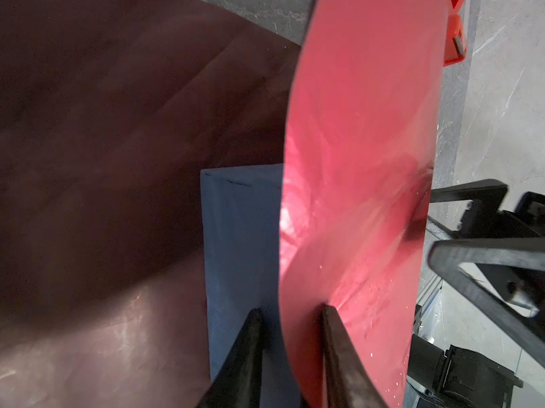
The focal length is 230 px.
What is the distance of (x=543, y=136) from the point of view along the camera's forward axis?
424 millimetres

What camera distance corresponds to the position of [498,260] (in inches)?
4.08

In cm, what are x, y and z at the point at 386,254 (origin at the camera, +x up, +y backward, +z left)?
(-2.4, -11.2, -5.8)

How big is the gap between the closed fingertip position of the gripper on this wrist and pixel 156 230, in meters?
0.07

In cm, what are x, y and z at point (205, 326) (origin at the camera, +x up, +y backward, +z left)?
(-6.7, -14.1, 3.8)

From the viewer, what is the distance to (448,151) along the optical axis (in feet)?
1.43

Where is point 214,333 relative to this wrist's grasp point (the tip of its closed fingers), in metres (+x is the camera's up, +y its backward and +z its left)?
(-0.019, -0.036, 0.039)

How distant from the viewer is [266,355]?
0.09 meters

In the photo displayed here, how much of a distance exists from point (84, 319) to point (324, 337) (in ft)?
0.32

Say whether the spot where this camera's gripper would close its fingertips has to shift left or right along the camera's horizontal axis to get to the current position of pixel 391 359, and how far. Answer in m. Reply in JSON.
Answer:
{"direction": "right", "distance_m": 0.066}

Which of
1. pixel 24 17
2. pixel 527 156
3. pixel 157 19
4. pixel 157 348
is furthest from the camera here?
pixel 527 156

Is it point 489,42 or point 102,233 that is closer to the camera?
point 102,233

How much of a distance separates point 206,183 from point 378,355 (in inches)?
4.94

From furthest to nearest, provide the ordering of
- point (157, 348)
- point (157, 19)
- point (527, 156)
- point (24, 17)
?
point (527, 156)
point (157, 348)
point (157, 19)
point (24, 17)

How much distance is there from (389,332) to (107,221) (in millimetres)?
153

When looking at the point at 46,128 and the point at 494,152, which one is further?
the point at 494,152

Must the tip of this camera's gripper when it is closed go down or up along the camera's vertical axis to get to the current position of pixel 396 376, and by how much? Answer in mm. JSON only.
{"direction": "down", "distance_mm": 59}

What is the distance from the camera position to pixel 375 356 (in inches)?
4.75

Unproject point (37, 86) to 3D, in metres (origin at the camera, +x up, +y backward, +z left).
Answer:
(0.037, -0.083, 0.078)

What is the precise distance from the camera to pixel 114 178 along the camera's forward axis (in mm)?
101

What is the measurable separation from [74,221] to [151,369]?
0.08 meters

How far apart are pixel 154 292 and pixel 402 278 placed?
13.6 centimetres

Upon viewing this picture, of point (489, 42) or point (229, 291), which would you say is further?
point (489, 42)

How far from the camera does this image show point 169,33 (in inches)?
4.02

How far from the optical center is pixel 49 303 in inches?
3.78

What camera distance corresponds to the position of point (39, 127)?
0.278 ft
